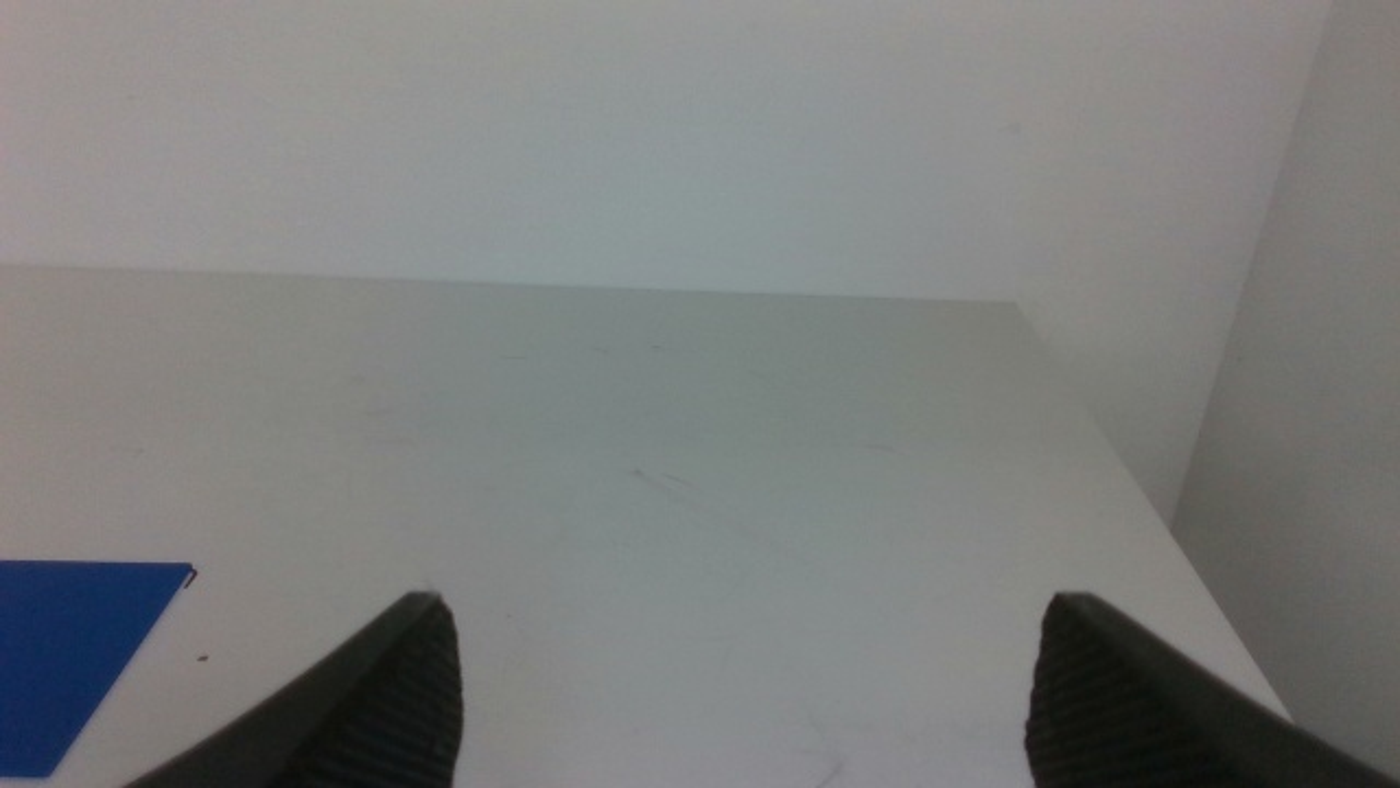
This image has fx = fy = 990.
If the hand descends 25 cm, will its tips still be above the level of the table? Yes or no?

No.

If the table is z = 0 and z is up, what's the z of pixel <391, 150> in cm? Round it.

Its height is 8 cm.

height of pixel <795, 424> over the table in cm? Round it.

Its height is 0 cm.

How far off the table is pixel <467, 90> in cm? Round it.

Its height is 12 cm.

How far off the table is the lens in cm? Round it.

It's 25 cm up.

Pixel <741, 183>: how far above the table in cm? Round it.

It's 7 cm up.

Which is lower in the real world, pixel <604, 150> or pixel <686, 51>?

Pixel <604, 150> is lower.

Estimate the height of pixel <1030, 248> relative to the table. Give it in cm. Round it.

Its height is 4 cm.

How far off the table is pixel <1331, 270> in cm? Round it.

It's 6 cm up.

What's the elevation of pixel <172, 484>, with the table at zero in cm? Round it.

It's 0 cm up.

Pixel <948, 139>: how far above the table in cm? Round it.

Its height is 11 cm.

